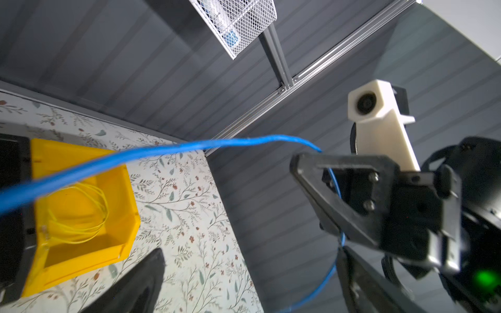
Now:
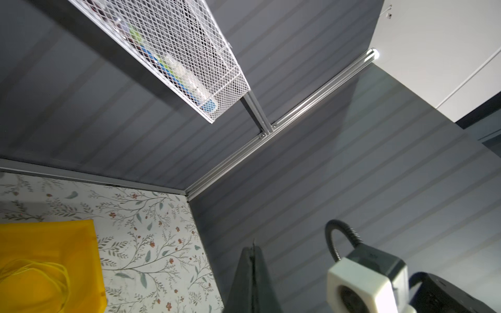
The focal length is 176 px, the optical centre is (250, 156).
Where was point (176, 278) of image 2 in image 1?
[197, 218]
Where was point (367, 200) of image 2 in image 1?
hidden
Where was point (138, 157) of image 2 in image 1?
[158, 104]
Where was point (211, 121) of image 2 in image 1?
[233, 56]
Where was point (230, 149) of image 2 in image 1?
[247, 104]
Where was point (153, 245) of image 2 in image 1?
[175, 187]
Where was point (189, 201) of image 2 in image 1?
[207, 156]
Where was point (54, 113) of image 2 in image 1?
[77, 45]
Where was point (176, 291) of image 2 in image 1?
[197, 228]
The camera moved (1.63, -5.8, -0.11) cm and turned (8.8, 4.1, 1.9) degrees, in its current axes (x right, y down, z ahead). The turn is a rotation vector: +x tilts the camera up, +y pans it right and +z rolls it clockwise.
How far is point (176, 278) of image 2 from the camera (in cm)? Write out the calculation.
Same point in image 1: (197, 218)
Lens distortion: small, but non-square pixels can throw off triangulation
Depth ≈ 49.8 cm
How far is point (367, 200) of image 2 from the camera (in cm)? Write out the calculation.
Same point in image 1: hidden, so can't triangulate
Depth ≈ 58.1 cm
